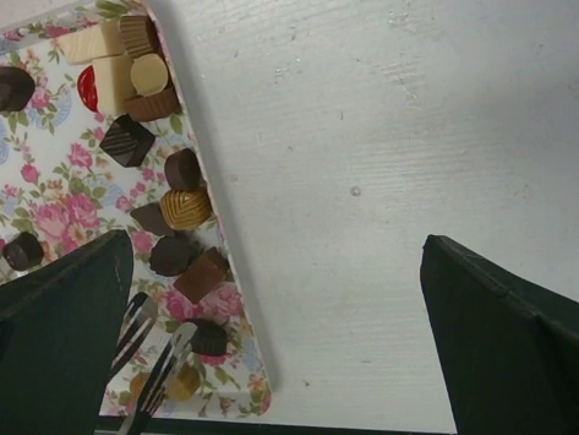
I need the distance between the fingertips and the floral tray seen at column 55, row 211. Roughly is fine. 0.29 m.
